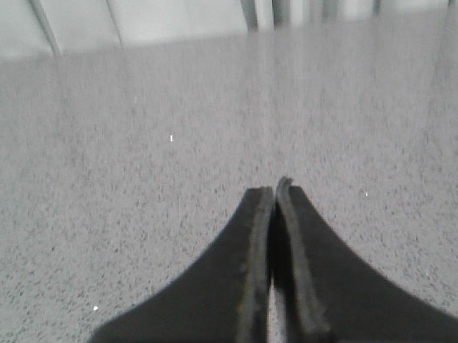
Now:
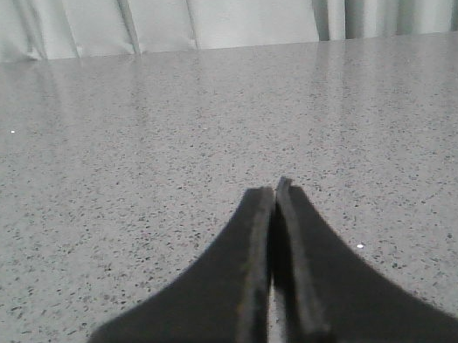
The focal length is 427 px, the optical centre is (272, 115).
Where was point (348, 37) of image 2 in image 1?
[276, 25]
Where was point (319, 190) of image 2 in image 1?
hidden
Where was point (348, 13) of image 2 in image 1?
out of view
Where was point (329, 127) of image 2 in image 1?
[258, 152]
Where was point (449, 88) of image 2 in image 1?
[368, 93]
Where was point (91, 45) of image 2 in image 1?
[3, 46]
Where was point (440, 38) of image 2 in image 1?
[362, 23]
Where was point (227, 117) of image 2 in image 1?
[159, 143]
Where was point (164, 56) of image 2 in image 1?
[87, 54]
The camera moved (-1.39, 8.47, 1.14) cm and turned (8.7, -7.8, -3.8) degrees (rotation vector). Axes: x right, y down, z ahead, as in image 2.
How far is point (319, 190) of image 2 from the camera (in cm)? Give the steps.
Same point in image 1: hidden, so can't triangulate
Estimated depth ≈ 28.8 cm
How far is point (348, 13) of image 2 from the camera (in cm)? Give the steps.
Same point in image 1: out of view, so can't triangulate
Estimated depth ≈ 68.9 cm
